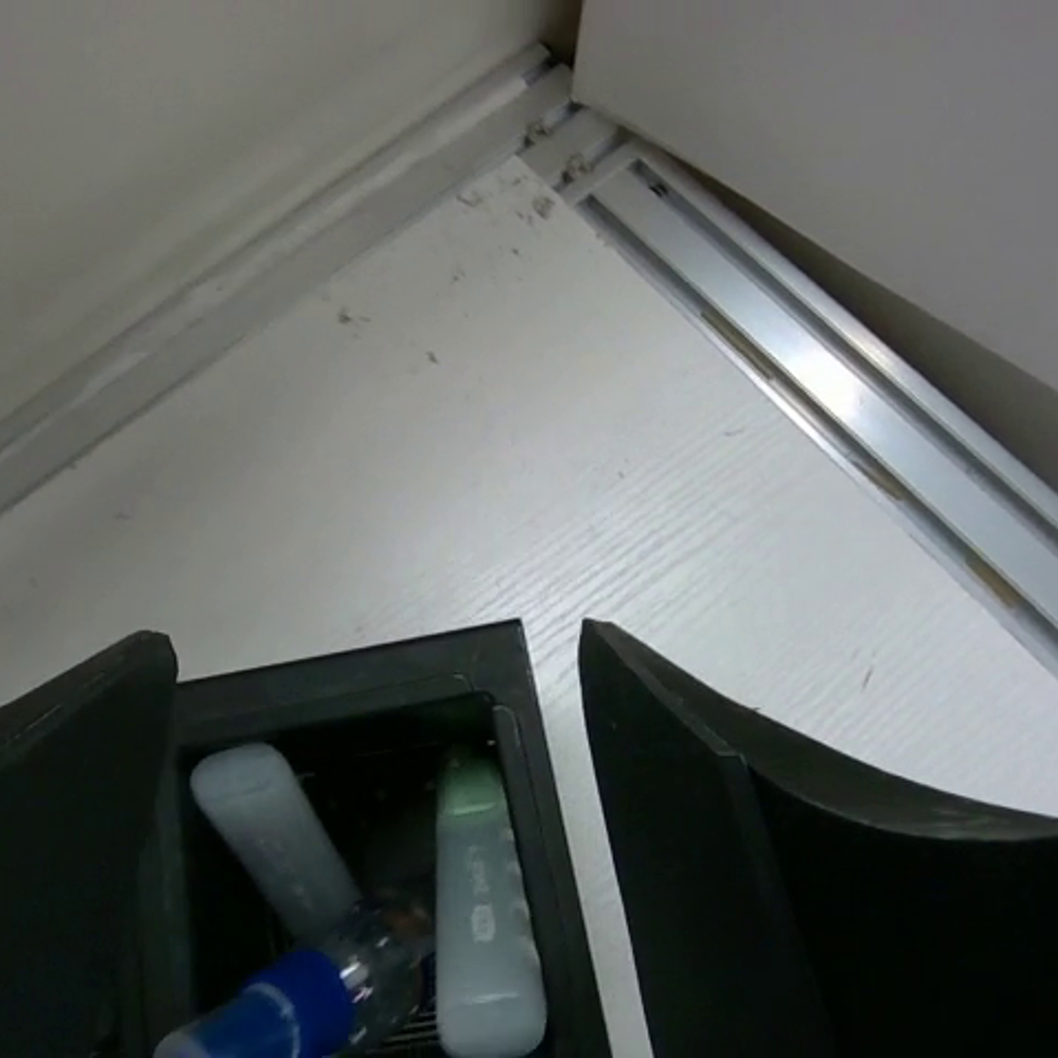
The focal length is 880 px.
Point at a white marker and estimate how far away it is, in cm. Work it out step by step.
Pixel: (258, 827)
Opposite edges: (243, 866), (317, 814)
Apparent size = √((317 − 243)² + (866 − 814)²) = 90 px
True size ≈ 2.1 cm
Depth = focal length × true size / apparent size = 880 × 2.1 / 90 = 20.5 cm
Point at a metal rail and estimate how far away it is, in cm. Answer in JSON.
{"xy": [843, 397], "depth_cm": 35.8}
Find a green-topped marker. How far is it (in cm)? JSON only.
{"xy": [486, 926], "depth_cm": 19.1}
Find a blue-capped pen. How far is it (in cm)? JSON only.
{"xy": [281, 1015], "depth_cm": 18.2}
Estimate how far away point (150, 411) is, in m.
0.39
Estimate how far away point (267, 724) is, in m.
0.20
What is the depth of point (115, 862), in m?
0.12
